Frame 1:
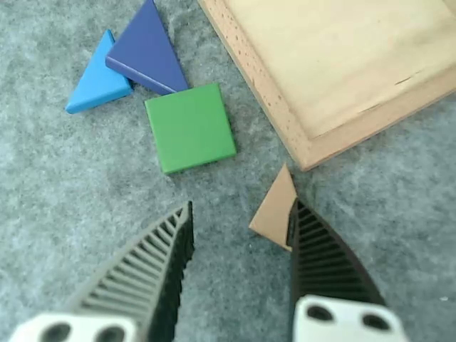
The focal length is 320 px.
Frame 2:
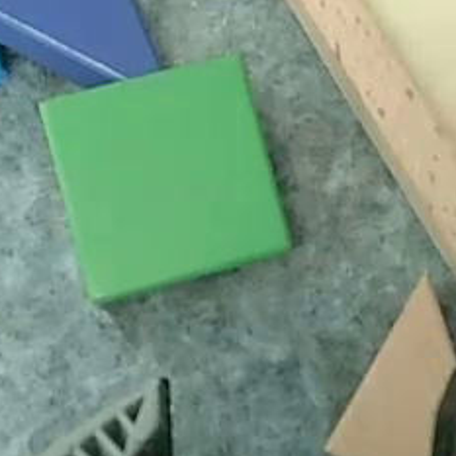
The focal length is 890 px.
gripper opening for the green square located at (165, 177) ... 3.0 centimeters
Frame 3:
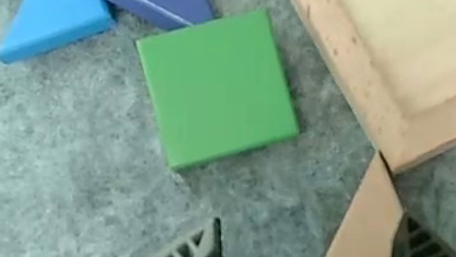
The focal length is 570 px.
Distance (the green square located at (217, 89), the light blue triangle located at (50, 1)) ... 5.3 centimeters
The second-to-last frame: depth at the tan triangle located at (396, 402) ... 13.1 centimeters
